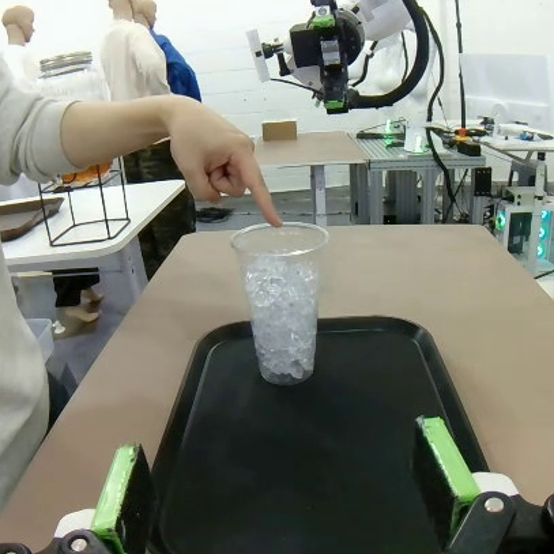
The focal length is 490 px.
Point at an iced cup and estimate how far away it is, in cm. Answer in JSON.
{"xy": [285, 302], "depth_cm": 44.5}
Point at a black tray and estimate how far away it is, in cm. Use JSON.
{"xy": [247, 494], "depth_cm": 36.5}
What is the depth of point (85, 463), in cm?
39.7
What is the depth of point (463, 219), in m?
2.701
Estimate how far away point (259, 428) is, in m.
0.435
